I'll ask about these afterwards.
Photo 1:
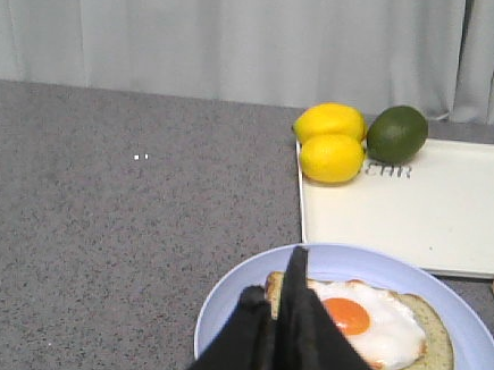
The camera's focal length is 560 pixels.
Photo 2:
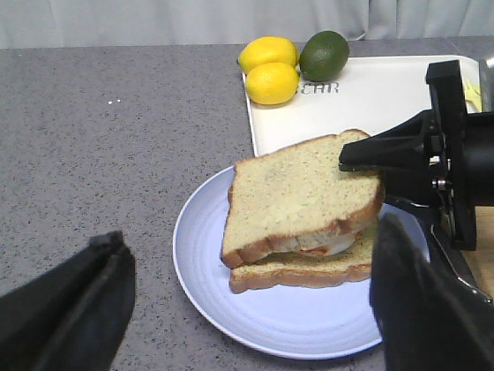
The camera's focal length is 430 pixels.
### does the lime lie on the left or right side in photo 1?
right

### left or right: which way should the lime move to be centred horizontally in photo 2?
left

